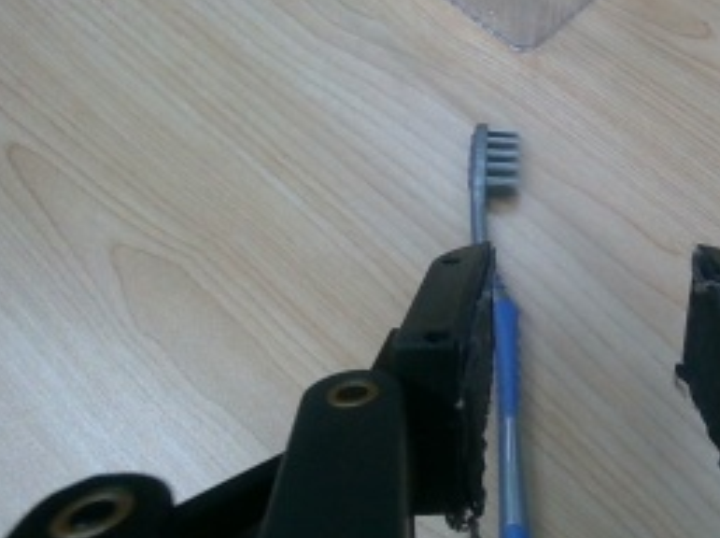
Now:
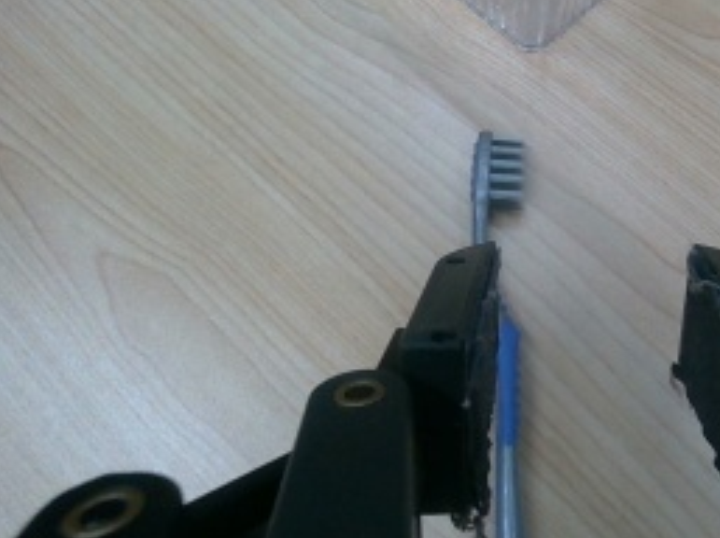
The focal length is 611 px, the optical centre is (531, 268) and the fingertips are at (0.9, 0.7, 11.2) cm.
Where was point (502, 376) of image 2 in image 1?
[502, 354]
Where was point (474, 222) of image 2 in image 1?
[473, 209]
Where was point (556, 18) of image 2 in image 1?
[546, 21]
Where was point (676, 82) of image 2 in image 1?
[661, 78]
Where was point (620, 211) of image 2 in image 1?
[612, 197]
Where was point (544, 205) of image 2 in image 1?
[539, 193]
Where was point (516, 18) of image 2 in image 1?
[509, 21]
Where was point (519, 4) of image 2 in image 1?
[511, 9]
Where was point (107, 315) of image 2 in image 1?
[120, 302]
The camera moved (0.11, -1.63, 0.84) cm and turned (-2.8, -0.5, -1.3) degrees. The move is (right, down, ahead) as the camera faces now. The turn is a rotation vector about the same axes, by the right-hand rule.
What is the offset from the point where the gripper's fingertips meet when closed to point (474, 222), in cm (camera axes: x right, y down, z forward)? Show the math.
In image 1: (473, 209)
Lens distortion: small
With the camera's turn undone = (473, 209) rotated by (2.8, 0.5, 1.3) degrees = (480, 178)
Shift in y = 178 - 222 = -44 px
Pixels from centre = 178 - 268 = -90 px
Depth = (focal length * move down - pixels from centre * move ahead) / shift = (611 * (-1.63) - (-90) * 0.84) / (-44) = (-995.93 - (-75.6)) / (-44) = -920.33 / (-44) = 20.9 cm
Right of the camera = (x - centre x) * depth / focal length = (474 - 531) * 20.9 / 611 = -1.9 cm
Down from the camera = (y - centre y) * depth / focal length = (222 - 268) * 20.9 / 611 = -1.6 cm
From the fingertips = (right, down, depth) - fingertips = (-1.9, -1.6, 20.9) - (0.9, 0.7, 11.2) = (-2.8, -2.3, 9.7) cm
Would closing now pinch that exact spot? no
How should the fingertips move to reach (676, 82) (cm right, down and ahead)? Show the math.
In image 1: (661, 78)
Lens distortion: small
With the camera's turn undone = (661, 78) rotated by (2.8, 0.5, 1.3) degrees = (673, 47)
Shift in y = 47 - 82 = -35 px
Pixels from centre = 47 - 268 = -221 px
Depth = (focal length * move down - pixels from centre * move ahead) / shift = (611 * (-1.63) - (-221) * 0.84) / (-35) = (-995.93 - (-185.64)) / (-35) = -810.29 / (-35) = 23.2 cm
Right of the camera = (x - centre x) * depth / focal length = (676 - 531) * 23.2 / 611 = 5.5 cm
Down from the camera = (y - centre y) * depth / focal length = (82 - 268) * 23.2 / 611 = -7.1 cm
From the fingertips = (right, down, depth) - fingertips = (5.5, -7.1, 23.2) - (0.9, 0.7, 11.2) = (4.6, -7.8, 12.0) cm
Would closing now pinch that exact spot? no
